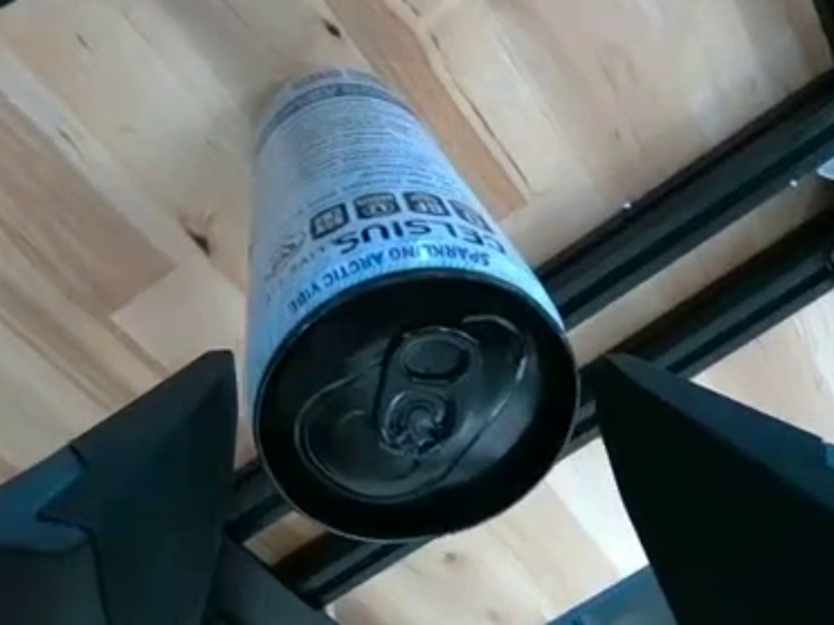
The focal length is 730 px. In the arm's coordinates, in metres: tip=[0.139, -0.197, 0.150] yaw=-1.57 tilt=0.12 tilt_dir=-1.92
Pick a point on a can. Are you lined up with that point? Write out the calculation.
Can: pixel (410, 367)
Spot straight below the gripper: (425, 349)
Offset right in the picture: about -0.002 m
Offset up in the picture: about -0.004 m
Picture right, in the arm's axes = (cos(yaw), sin(yaw)) = (cos(-1.57), sin(-1.57)) = (0.001, -1.000)
Picture up, in the arm's axes = (-sin(yaw), cos(yaw)) = (1.000, 0.001)
Move = offset right * picture right + offset up * picture up = -0.002 * (0.001, -1.000) + (-0.004) * (1.000, 0.001) = (-0.004, 0.002) m
Target = tip + move = (0.139, -0.197) + (-0.004, 0.002) = (0.135, -0.195) m
Length of the move = sqrt((-0.004)^2 + 0.002^2) = 0.004 m
Lined up (within 0.02 m)? 0.004 < 0.02, so yes
